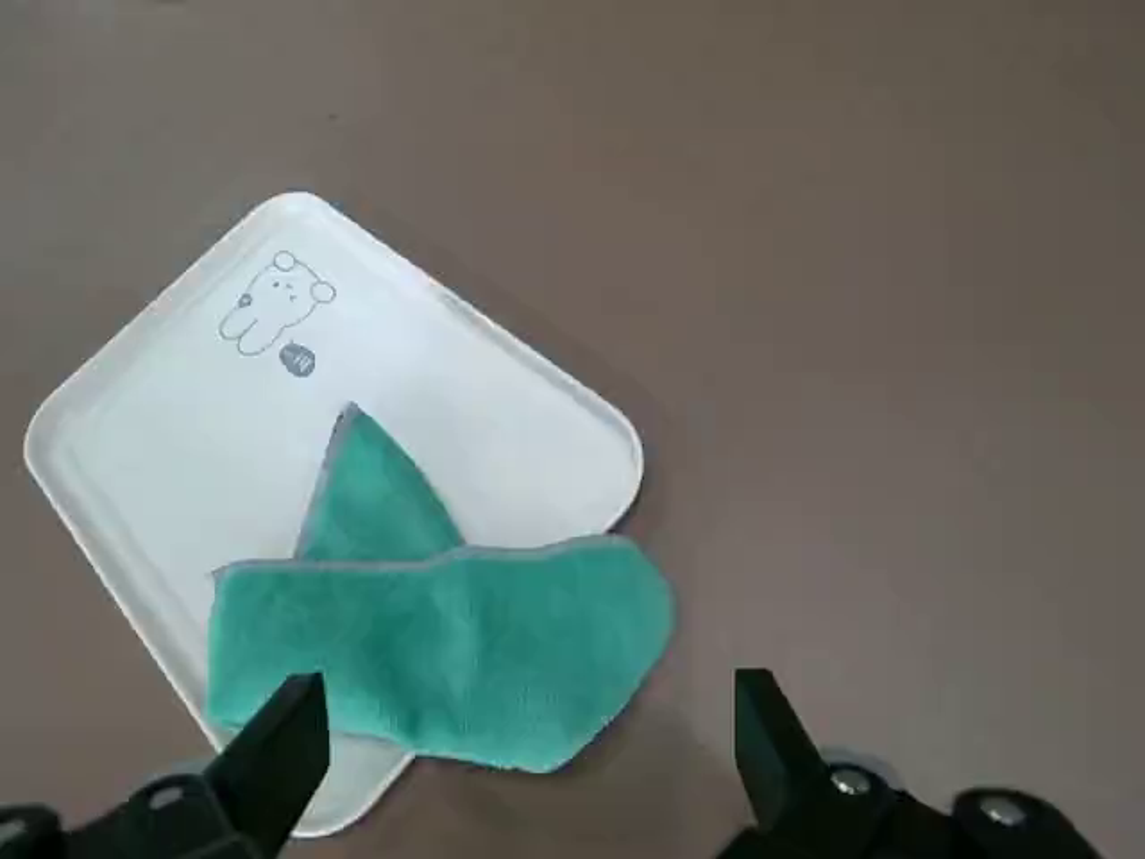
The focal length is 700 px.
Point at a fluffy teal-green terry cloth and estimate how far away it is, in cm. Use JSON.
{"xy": [494, 657], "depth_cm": 26.1}
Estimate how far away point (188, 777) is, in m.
0.100
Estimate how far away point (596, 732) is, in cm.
24.6
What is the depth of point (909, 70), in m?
0.376
